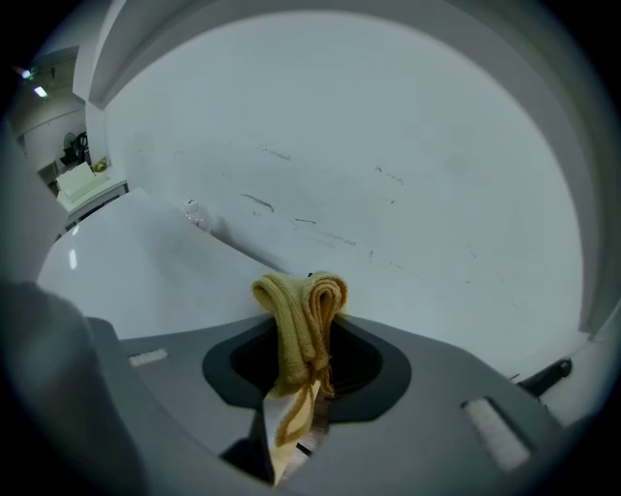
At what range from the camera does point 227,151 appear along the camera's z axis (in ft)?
0.76

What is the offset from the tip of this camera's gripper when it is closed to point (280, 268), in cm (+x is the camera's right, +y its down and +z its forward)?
(-6.5, 0.6, 25.0)

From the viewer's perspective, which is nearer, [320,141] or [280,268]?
[320,141]

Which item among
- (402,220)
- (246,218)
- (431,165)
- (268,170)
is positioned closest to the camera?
(431,165)

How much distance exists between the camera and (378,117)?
0.14m

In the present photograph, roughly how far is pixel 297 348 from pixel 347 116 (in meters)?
0.26

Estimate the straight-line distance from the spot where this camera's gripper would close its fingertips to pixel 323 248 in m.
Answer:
0.19

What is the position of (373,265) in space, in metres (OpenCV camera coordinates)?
(0.122, 0.040, 0.267)

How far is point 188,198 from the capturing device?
33.7cm

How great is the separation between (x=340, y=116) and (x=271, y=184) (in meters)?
0.15

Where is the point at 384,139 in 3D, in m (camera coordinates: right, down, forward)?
(0.099, -0.140, 0.155)

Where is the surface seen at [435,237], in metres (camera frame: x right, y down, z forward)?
(0.206, -0.012, 0.197)

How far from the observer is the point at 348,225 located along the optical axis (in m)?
0.24

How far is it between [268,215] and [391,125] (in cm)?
25.5

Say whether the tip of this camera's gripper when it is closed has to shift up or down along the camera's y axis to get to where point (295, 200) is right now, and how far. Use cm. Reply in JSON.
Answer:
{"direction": "up", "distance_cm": 13.2}

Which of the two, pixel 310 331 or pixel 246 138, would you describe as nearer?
pixel 310 331

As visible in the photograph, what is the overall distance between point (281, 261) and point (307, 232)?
106mm

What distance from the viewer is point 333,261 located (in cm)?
29.2

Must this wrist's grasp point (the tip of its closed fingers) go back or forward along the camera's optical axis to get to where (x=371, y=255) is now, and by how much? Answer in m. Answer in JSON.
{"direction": "forward", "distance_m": 0.150}

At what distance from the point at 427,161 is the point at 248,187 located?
30.0cm

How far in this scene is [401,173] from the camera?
17.2cm

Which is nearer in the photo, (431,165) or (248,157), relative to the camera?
(431,165)

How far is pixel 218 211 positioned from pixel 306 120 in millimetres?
286

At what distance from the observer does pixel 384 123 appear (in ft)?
0.47

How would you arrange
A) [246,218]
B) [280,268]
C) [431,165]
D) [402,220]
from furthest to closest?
1. [280,268]
2. [246,218]
3. [402,220]
4. [431,165]

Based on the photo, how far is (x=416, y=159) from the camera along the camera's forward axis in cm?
15.4

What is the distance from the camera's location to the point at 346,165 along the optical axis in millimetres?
191
